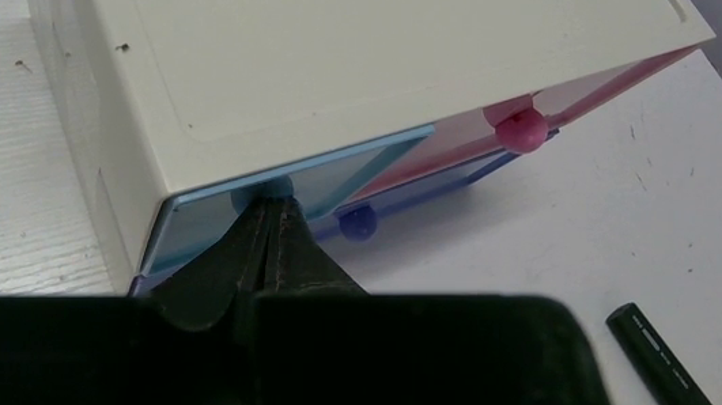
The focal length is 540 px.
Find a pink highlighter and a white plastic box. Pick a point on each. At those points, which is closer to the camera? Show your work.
Pink highlighter: at (685, 404), depth ≈ 31.3 cm
White plastic box: at (313, 6), depth ≈ 14.9 cm
Comparison: 14.9 < 31.3
Closer: white plastic box
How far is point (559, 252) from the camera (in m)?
0.35
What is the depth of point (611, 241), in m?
0.37
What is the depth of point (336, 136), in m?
0.13
